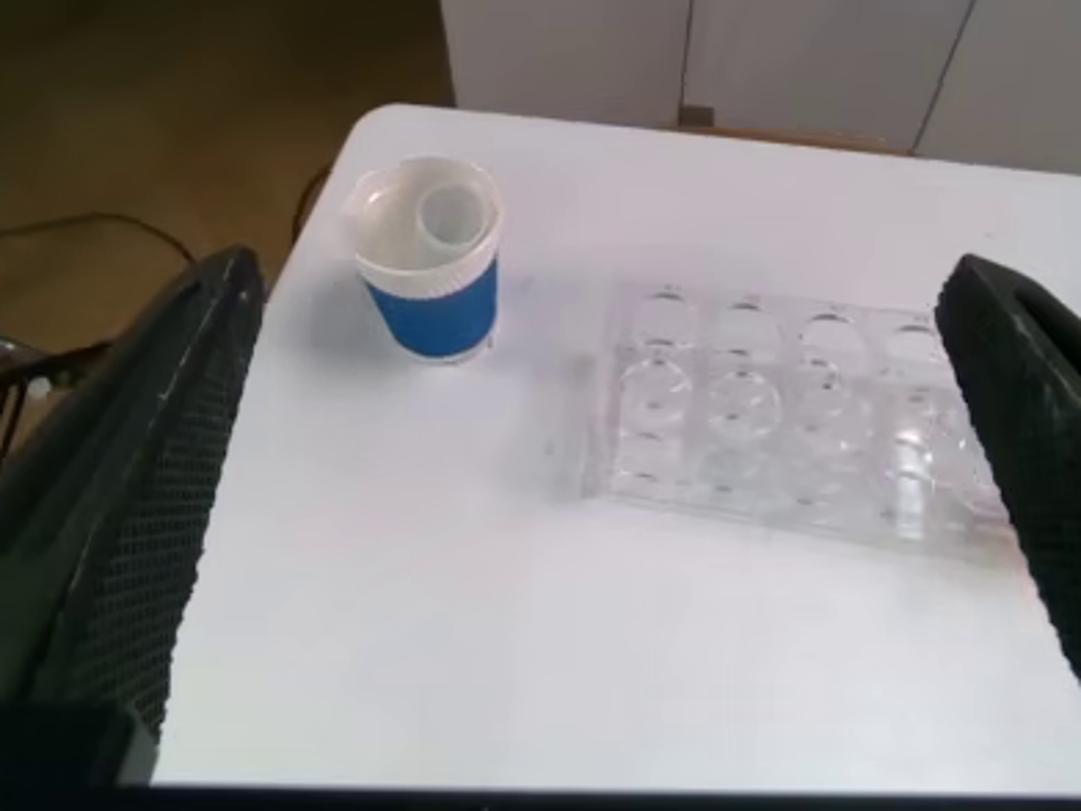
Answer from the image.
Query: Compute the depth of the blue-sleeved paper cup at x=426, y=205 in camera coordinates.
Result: Somewhere near 17.4in.
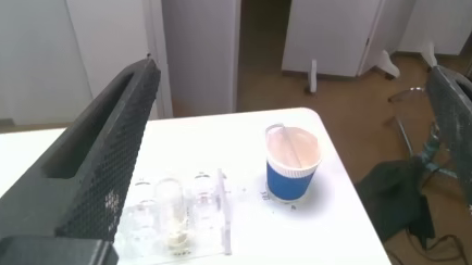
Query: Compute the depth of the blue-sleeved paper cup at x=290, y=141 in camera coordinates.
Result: Somewhere near 18.7in.
